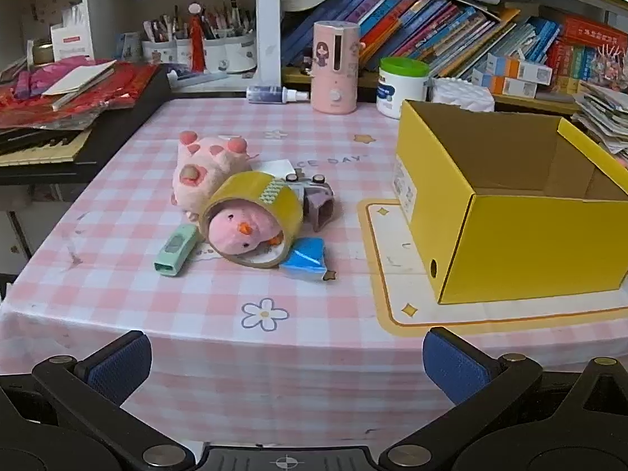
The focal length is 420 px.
[request] Which is physically smaller: the pink cylinder, or the small pink toy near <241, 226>?
[reply] The small pink toy
[request] To reach the yellow box near <516, 206>, which way would the pink cylinder need to slide across the image, right or left?
[reply] Right
[request] which direction does the pink plush pig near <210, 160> need to be dragged to reach the yellow box near <516, 206>, right or left?
[reply] Right
